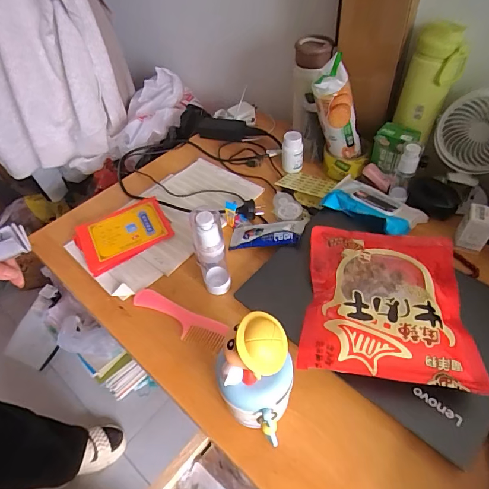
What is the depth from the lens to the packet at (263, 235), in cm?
61.9
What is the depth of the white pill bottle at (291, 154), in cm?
72.9
